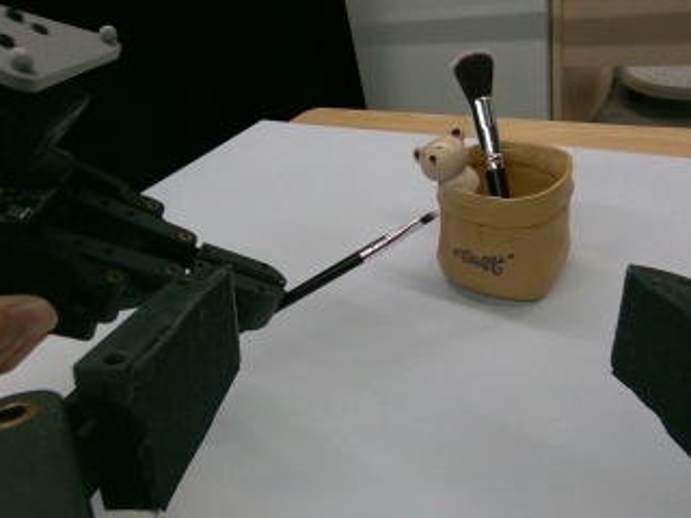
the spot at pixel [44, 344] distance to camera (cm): 38.4
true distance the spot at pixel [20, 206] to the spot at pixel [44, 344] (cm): 26.4
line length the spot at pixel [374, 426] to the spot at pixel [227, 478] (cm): 7.9
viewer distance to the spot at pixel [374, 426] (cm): 24.4
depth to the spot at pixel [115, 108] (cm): 126.3
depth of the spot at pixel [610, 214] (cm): 32.5
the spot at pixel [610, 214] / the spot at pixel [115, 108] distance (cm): 127.4
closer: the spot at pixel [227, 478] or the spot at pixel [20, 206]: spot at pixel [20, 206]
